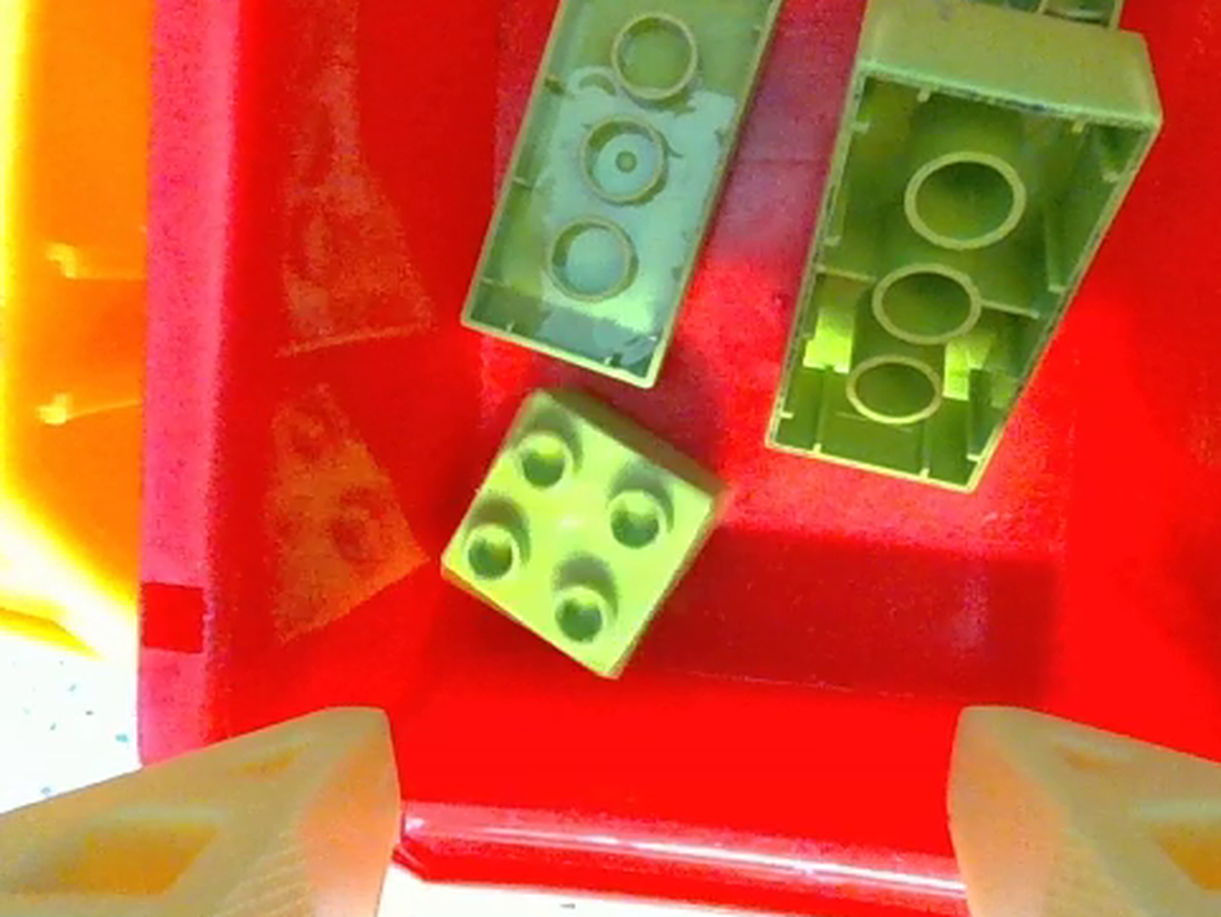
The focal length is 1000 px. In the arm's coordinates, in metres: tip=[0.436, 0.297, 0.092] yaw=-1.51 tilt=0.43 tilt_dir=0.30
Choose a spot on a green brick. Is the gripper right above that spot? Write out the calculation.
Green brick: pixel (999, 130)
Spot straight below the gripper: (717, 577)
Gap right in the picture: about 0.034 m
Gap up in the picture: about 0.062 m
Picture right, in the arm's axes = (cos(yaw), sin(yaw)) = (cos(-1.51), sin(-1.51)) = (0.061, -0.998)
Picture up, in the arm's axes = (-sin(yaw), cos(yaw)) = (0.998, 0.061)
Move = gap right * picture right + gap up * picture up = 0.034 * (0.061, -0.998) + 0.062 * (0.998, 0.061) = (0.064, -0.030) m
Target = tip + move = (0.436, 0.297) + (0.064, -0.030) = (0.500, 0.267) m
Distance to move = sqrt(0.064^2 + (-0.030)^2) = 0.071 m
Lined up (within 0.02 m)? 0.071 >= 0.02, so no
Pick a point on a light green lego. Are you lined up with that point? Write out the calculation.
Light green lego: pixel (662, 29)
Spot straight below the gripper: (717, 577)
Gap right in the picture: about -0.007 m
Gap up in the picture: about 0.087 m
Picture right, in the arm's axes = (cos(yaw), sin(yaw)) = (cos(-1.51), sin(-1.51)) = (0.061, -0.998)
Picture up, in the arm's axes = (-sin(yaw), cos(yaw)) = (0.998, 0.061)
Move = gap right * picture right + gap up * picture up = -0.007 * (0.061, -0.998) + 0.087 * (0.998, 0.061) = (0.086, 0.012) m
Target = tip + move = (0.436, 0.297) + (0.086, 0.012) = (0.522, 0.309) m
Distance to move = sqrt(0.086^2 + 0.012^2) = 0.087 m
Lined up (within 0.02 m)? 0.087 >= 0.02, so no
